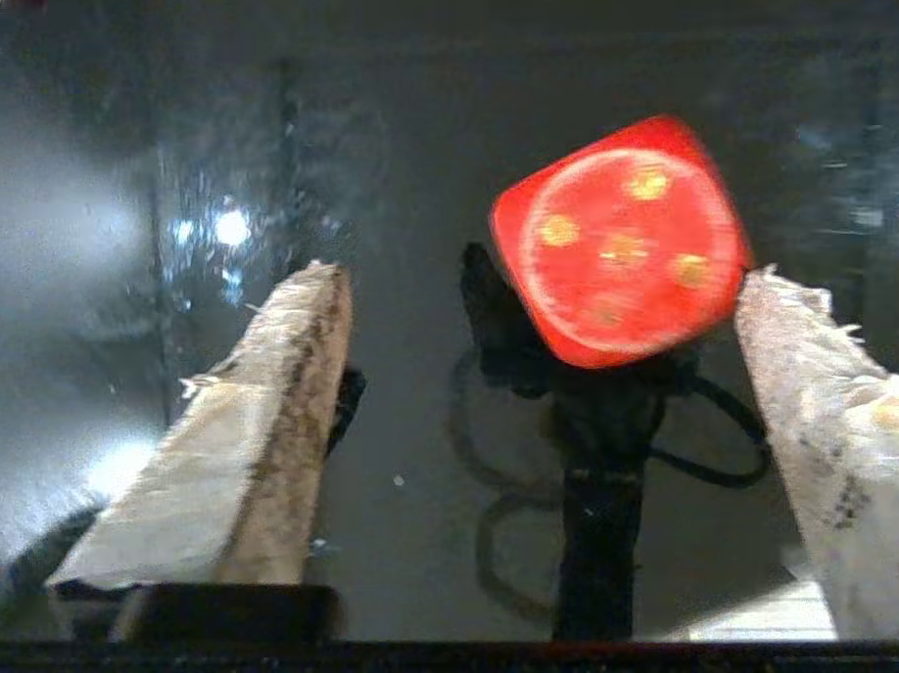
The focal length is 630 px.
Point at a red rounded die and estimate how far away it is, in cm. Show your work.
Pixel: (623, 243)
Opposite edges: (574, 153), (675, 344)
Apparent span = √((675 - 574)² + (344 - 153)²) = 216 px
Actual span ≈ 5.0 cm
Distance from the camera = focal length · actual span / apparent span = 630 · 5.0 / 216 = 14.6 cm
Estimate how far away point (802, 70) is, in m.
0.177
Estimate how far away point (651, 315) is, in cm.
14.5
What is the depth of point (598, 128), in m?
0.189
